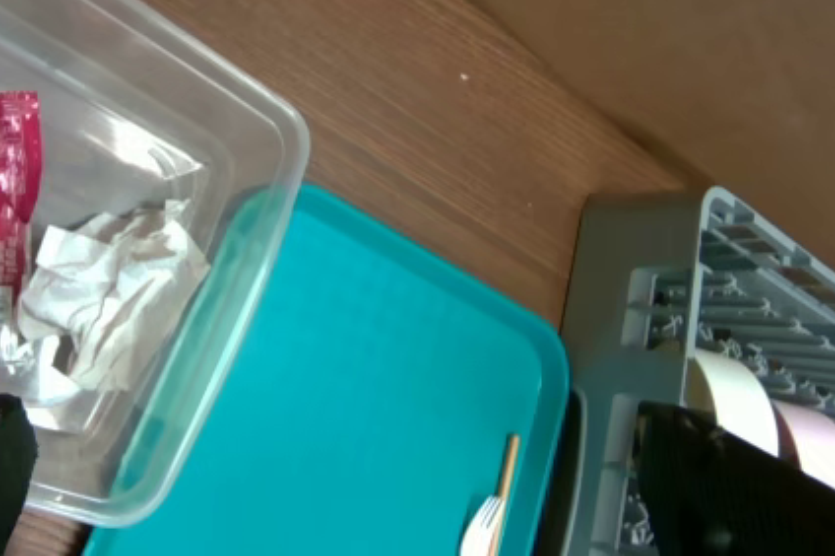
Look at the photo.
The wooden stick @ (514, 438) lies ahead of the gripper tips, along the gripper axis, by 11 in.
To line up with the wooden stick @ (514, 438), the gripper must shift right.
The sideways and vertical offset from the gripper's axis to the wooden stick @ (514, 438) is 5 in right and 11 in down.
